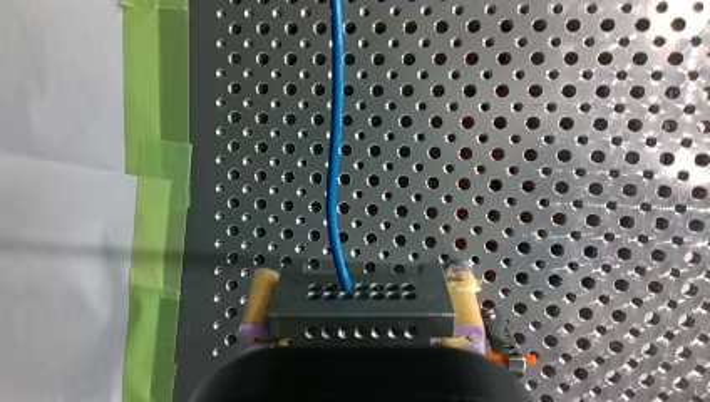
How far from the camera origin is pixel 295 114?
34.6 centimetres

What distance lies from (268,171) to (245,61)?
0.254 ft

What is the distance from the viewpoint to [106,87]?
1.209 feet

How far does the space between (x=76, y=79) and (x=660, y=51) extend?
395 millimetres

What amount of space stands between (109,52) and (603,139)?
0.34 metres

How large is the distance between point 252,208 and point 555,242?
0.20 metres

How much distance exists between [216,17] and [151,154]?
0.354 feet

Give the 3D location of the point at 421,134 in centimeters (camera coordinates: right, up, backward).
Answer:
(4.3, 5.4, -33.8)

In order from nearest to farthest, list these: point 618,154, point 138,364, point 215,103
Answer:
point 618,154, point 215,103, point 138,364

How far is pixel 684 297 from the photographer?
314 millimetres

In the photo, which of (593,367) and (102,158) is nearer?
(593,367)

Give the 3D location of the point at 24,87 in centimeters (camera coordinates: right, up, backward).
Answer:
(-25.1, 9.6, -38.0)

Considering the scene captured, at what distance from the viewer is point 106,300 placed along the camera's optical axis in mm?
384

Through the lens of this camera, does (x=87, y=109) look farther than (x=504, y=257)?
Yes

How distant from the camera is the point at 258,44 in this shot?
34.7 cm

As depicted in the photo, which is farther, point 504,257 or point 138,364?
point 138,364

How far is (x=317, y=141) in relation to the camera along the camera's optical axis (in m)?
0.34

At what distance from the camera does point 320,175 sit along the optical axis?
350 millimetres

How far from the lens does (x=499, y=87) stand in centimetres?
32.9

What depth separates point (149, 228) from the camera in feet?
1.22

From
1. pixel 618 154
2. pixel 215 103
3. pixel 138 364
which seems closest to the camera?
pixel 618 154

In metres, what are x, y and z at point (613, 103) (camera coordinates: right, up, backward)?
(0.158, 0.069, -0.312)

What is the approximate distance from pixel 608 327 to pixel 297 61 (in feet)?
0.89
